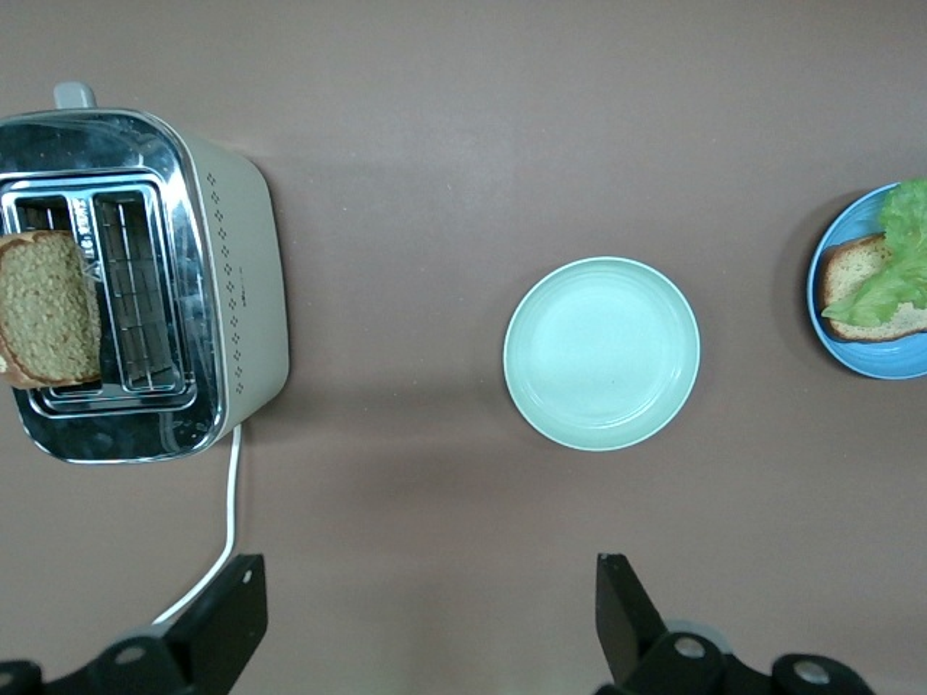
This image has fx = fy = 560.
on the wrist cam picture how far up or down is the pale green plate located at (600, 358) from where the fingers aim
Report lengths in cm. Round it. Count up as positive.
+2
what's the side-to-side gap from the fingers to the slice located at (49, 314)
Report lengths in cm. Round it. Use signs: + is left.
+28
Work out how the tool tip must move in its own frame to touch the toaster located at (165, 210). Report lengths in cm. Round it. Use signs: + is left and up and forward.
+20, +14, +23
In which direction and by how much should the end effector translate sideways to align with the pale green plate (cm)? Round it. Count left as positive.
-15
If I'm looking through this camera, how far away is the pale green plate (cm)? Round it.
58
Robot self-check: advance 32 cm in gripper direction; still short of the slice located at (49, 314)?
no
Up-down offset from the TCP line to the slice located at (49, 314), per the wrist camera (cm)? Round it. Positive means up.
+7
